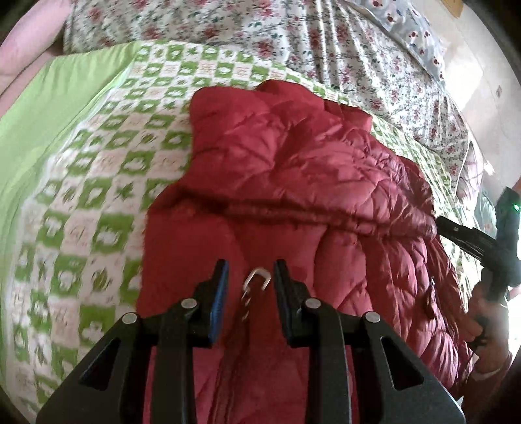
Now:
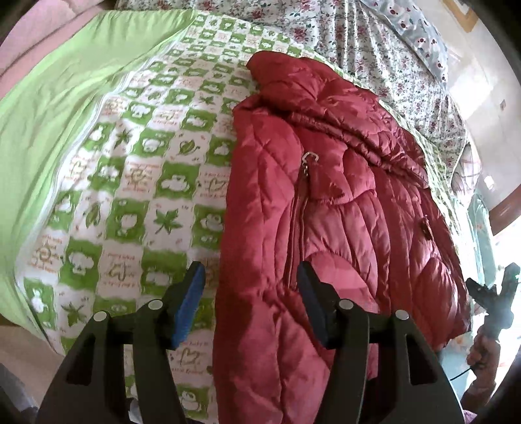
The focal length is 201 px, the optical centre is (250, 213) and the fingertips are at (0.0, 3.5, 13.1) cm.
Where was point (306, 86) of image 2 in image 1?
[254, 148]
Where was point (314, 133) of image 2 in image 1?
[268, 227]
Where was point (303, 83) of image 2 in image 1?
[250, 144]
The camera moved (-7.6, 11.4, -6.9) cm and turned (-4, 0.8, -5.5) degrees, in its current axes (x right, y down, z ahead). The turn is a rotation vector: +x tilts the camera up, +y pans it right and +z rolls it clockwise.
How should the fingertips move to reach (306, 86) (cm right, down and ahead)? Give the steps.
Same point in image 1: (254, 148)
Lens distortion: too large to triangulate
Estimated depth ≈ 25.0 cm
Right of the camera ≈ 8.3 cm
Down from the camera ≈ -18.9 cm
From the fingertips = (right, down, depth) − fingertips = (8.3, -18.9, 25.0) − (0.0, 3.5, 13.1) = (8.3, -22.4, 11.9) cm
If I closed now, would that point be between the fingertips? no
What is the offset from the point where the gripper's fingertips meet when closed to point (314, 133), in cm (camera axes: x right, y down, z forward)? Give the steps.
Same point in image 1: (268, 227)
Lens distortion: too large to triangulate
Estimated depth ≈ 25.6 cm
Right of the camera ≈ 8.9 cm
Down from the camera ≈ -11.1 cm
From the fingertips = (right, down, depth) − fingertips = (8.9, -11.1, 25.6) − (0.0, 3.5, 13.1) = (8.9, -14.6, 12.5) cm
If I closed now, would that point be between the fingertips? no
